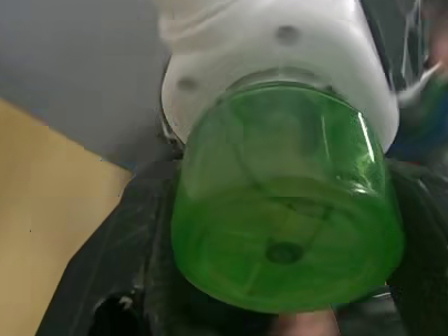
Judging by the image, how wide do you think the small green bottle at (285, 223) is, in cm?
3.9 cm.
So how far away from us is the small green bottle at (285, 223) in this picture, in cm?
7.1 cm.
